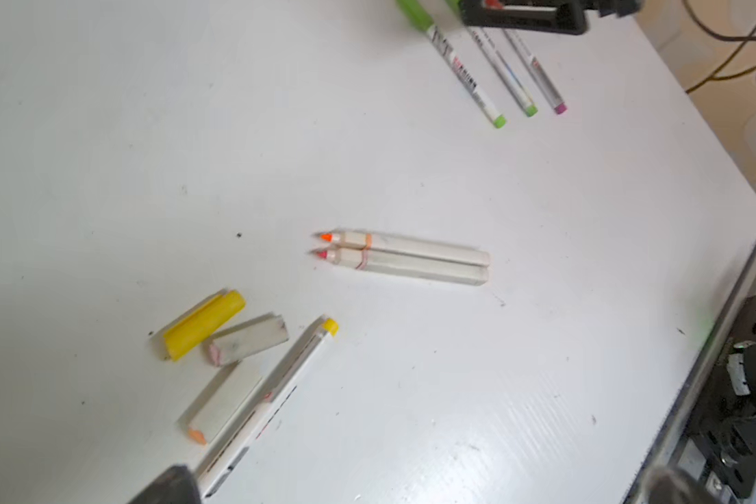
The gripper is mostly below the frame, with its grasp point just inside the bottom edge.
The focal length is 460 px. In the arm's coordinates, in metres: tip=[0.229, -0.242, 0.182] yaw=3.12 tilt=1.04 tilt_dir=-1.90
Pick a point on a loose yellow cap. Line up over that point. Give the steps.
Loose yellow cap: pixel (201, 324)
Going straight down, the gripper lands at: (264, 500)
Error right in the picture ≈ -0.045 m
Error up in the picture ≈ 0.073 m
Picture right, in the arm's axes = (cos(yaw), sin(yaw)) = (cos(3.12), sin(3.12)) = (-1.000, 0.022)
Picture up, in the arm's axes = (-sin(yaw), cos(yaw)) = (-0.022, -1.000)
Move = error right * picture right + error up * picture up = -0.045 * (-1.000, 0.022) + 0.073 * (-0.022, -1.000) = (0.043, -0.074) m
Target = tip + move = (0.229, -0.242) + (0.043, -0.074) = (0.272, -0.316) m
Length of the move = sqrt(0.043^2 + (-0.074)^2) = 0.086 m
Already lined up (within 0.02 m)? 0.086 >= 0.02, so no
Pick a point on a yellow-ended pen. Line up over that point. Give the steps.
Yellow-ended pen: pixel (274, 399)
Going straight down, the gripper lands at: (264, 500)
Error right in the picture ≈ -0.003 m
Error up in the picture ≈ 0.042 m
Picture right, in the arm's axes = (cos(yaw), sin(yaw)) = (cos(3.12), sin(3.12)) = (-1.000, 0.022)
Picture up, in the arm's axes = (-sin(yaw), cos(yaw)) = (-0.022, -1.000)
Move = error right * picture right + error up * picture up = -0.003 * (-1.000, 0.022) + 0.042 * (-0.022, -1.000) = (0.002, -0.042) m
Target = tip + move = (0.229, -0.242) + (0.002, -0.042) = (0.231, -0.284) m
Length of the move = sqrt(0.002^2 + (-0.042)^2) = 0.042 m
Already lined up (within 0.02 m)? 0.042 >= 0.02, so no
